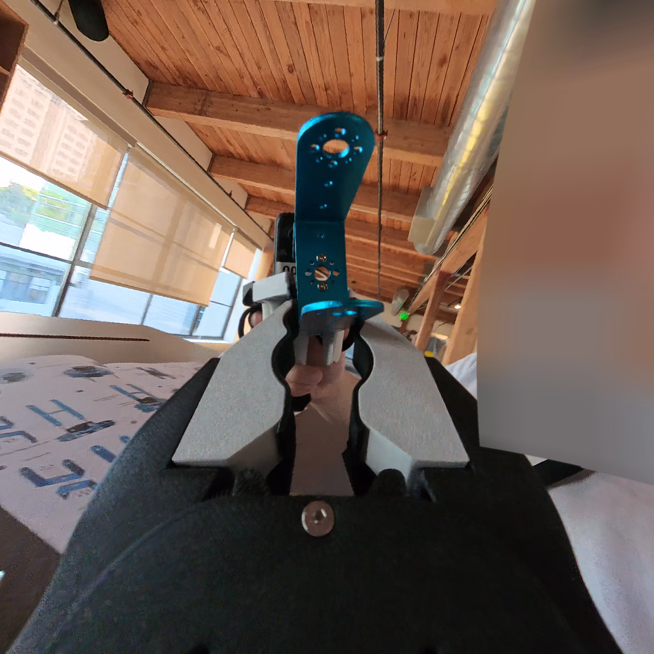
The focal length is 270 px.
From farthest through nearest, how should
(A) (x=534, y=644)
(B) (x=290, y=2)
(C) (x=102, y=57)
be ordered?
(C) (x=102, y=57) → (B) (x=290, y=2) → (A) (x=534, y=644)

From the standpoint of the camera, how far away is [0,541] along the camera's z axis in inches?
5.83

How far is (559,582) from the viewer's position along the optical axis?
4.5 cm

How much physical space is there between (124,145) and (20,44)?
1.17 meters

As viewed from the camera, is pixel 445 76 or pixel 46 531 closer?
pixel 46 531

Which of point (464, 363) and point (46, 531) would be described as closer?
point (46, 531)

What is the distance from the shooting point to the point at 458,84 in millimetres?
2132

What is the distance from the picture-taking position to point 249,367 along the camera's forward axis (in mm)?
90

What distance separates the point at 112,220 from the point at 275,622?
4.38 m

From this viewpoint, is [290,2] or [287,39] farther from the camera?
[287,39]

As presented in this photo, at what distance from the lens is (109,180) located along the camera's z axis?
3155mm

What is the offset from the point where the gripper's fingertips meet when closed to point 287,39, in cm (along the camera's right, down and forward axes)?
(-31.7, -229.2, 204.5)

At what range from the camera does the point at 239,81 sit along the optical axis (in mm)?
2794

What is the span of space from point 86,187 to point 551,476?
4.23 meters

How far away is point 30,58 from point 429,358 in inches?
157.49

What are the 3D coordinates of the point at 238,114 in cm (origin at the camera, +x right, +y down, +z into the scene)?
(-94.0, -226.6, 292.8)

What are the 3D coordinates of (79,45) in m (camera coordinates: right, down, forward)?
(-2.014, -2.288, 2.233)

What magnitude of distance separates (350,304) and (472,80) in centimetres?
211.9

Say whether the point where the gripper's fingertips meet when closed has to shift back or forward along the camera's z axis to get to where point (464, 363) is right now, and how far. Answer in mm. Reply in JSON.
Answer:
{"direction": "forward", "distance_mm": 225}

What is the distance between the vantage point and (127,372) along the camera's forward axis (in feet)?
1.41

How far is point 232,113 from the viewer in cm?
294.5

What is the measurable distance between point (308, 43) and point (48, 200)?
2.97 meters

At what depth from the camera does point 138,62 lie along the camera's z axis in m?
2.95

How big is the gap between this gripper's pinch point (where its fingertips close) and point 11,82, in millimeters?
3508

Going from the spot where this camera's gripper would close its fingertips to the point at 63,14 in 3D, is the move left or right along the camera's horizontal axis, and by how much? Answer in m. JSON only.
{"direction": "left", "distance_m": 2.208}

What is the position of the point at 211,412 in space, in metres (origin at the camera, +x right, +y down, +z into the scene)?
(-0.032, 0.023, 0.075)

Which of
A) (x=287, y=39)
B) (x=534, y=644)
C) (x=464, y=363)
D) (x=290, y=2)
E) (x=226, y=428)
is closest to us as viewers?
(x=534, y=644)
